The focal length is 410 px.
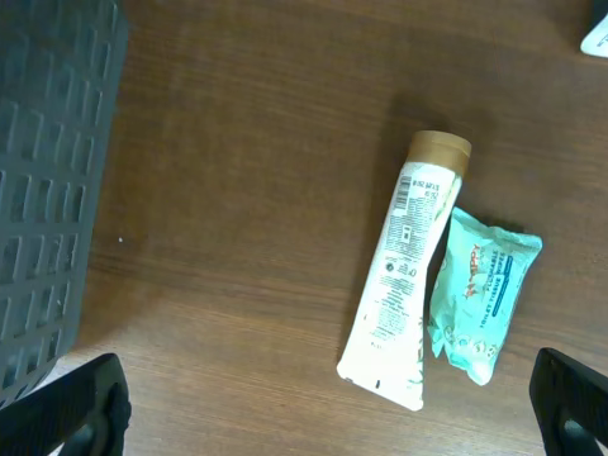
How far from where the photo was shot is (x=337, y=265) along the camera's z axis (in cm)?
35.4

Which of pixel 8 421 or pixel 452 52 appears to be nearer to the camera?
pixel 8 421

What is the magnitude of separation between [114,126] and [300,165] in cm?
16.4

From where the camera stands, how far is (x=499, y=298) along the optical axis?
0.31m

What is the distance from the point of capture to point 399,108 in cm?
35.4

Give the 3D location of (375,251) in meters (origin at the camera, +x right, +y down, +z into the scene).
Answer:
(0.062, 0.020, 0.353)

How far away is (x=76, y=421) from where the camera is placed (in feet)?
0.28

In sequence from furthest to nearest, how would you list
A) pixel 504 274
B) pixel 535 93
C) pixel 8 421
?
pixel 535 93 → pixel 504 274 → pixel 8 421

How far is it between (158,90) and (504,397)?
1.321 feet

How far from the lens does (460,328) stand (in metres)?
0.31

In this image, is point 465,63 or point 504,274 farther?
point 465,63

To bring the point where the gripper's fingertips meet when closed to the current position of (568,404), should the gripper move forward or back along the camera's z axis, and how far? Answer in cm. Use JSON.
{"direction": "back", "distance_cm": 2.2}

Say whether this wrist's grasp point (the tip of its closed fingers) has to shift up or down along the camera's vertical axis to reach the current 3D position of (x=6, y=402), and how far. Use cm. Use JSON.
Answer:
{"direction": "down", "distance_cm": 7.5}

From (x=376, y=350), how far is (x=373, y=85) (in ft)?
0.73

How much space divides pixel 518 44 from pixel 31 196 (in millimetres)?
392

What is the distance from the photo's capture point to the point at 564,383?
7.5cm

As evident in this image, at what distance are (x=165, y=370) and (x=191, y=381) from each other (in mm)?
25

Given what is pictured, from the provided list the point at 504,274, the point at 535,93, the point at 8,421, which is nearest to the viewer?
the point at 8,421

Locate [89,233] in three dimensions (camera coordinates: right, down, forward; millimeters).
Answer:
(-179, 5, 355)

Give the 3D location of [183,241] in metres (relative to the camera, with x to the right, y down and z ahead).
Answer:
(-0.103, 0.011, 0.361)

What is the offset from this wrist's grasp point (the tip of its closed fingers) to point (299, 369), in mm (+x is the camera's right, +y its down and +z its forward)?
(-9, 88, 260)

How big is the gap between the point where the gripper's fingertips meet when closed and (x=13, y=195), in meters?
0.23

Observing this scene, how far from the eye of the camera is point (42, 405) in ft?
0.25

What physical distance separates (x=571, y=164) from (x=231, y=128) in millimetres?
301

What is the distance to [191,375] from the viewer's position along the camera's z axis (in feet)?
1.18

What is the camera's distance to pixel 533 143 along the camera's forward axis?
348 millimetres

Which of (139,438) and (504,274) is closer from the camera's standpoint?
(504,274)
